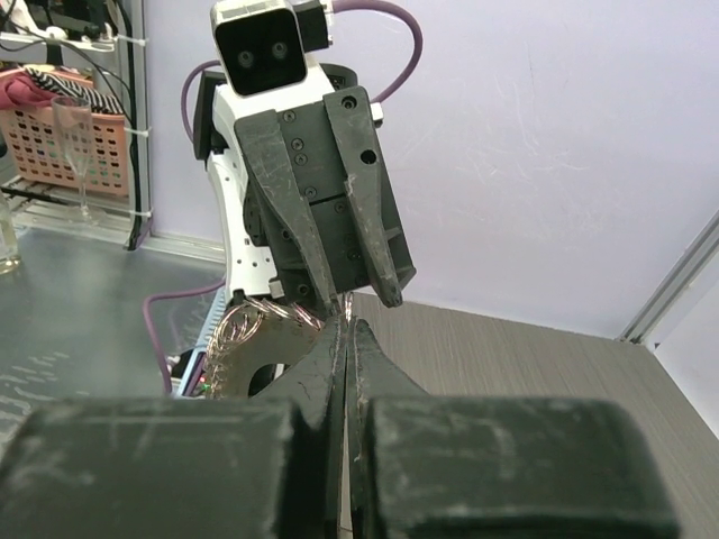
- Need depth of the spot at pixel [123, 110] from the camera. (in cm) Answer in JSON.
- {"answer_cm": 66.7}
- How far off is the spot at pixel [706, 198] from whoever took this picture? (in cm) Answer in JSON.
- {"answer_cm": 76.5}
- Which is farther away in this picture, the spot at pixel [603, 355] or the spot at pixel [402, 129]? Answer in JSON.
- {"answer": "spot at pixel [603, 355]"}
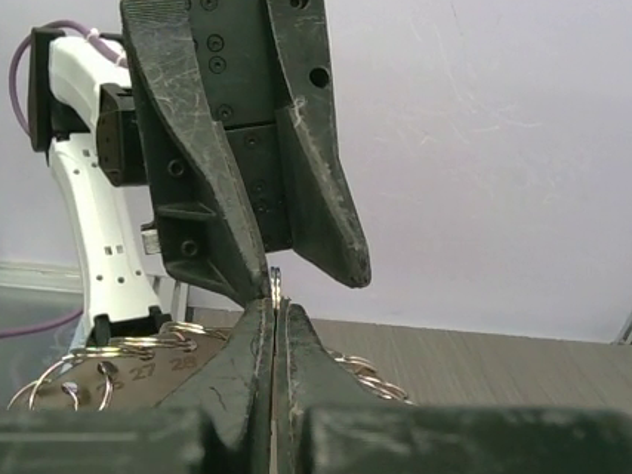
- Need depth of the spot at pixel [538, 436] from the camera. (in cm) Answer in JSON.
- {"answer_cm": 3.4}
- How far off is the spot at pixel [481, 334] from whoever took this picture? (in cm) Answer in JSON.
- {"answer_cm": 85.7}
- Which is farther away in this picture, the spot at pixel [387, 19] or the spot at pixel [86, 329]? Answer in JSON.
- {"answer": "spot at pixel [387, 19]"}
